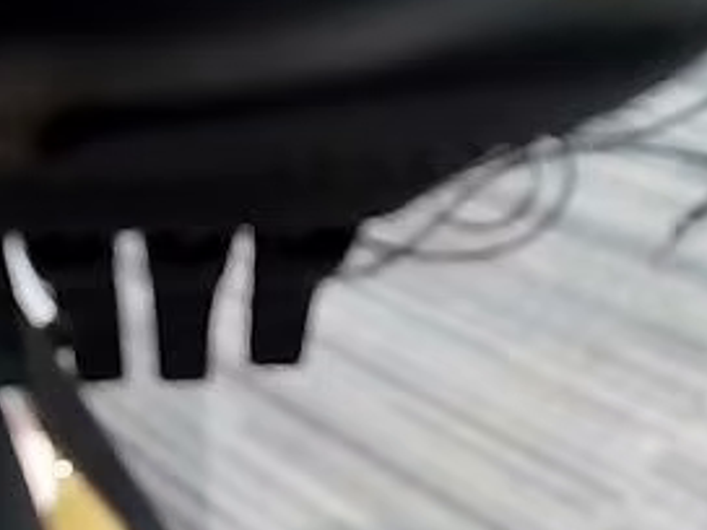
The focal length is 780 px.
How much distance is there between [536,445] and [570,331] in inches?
4.35

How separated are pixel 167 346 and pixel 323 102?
2.99 inches

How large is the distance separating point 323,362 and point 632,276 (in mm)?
260

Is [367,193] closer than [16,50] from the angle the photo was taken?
No

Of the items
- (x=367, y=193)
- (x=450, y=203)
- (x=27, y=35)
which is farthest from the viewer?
(x=450, y=203)

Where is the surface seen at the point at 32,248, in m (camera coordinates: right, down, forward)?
(-0.036, -0.002, 0.084)

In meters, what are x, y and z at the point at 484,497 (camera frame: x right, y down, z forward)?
(0.096, 0.173, 0.593)

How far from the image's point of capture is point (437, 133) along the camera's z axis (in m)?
0.07

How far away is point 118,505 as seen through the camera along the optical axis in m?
0.41

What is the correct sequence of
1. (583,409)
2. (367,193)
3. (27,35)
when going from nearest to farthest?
(27,35) < (367,193) < (583,409)

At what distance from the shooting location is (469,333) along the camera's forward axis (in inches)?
27.15

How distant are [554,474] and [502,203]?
0.27m

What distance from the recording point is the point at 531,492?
1.951ft

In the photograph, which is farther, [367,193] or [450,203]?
[450,203]

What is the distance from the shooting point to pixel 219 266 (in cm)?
10.7

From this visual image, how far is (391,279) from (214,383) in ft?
0.61

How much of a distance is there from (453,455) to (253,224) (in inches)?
22.45

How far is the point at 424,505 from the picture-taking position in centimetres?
59.1

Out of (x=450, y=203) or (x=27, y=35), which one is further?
(x=450, y=203)

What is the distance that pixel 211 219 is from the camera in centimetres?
7.1

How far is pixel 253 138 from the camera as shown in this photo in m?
0.06

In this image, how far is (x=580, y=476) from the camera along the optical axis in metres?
0.60

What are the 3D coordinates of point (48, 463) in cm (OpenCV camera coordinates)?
(-14.4, 9.4, 34.6)
